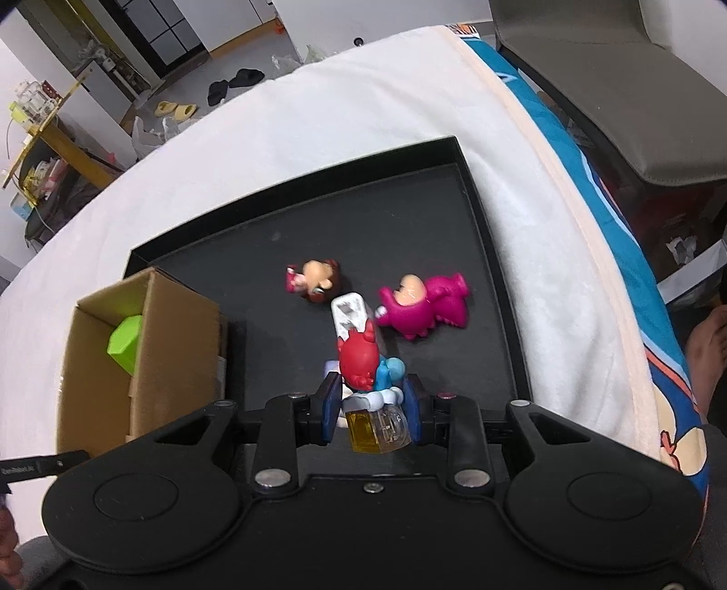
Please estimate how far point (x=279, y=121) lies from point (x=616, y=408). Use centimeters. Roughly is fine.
~50cm
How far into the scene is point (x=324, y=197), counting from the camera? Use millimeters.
~319mm
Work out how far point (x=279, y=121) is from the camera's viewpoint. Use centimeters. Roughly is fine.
~42cm
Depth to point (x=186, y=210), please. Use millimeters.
~404mm
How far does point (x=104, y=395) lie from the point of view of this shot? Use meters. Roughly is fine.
~0.25m
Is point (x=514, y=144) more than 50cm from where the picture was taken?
No
